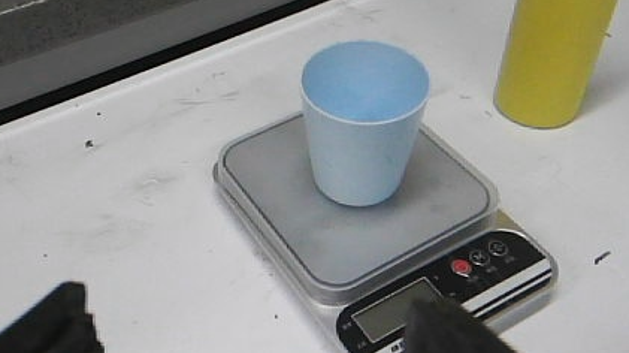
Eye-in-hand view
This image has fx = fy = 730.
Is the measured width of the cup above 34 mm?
yes
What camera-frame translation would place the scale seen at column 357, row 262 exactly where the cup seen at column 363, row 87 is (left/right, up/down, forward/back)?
right by 7 mm, up by 107 mm, forward by 26 mm
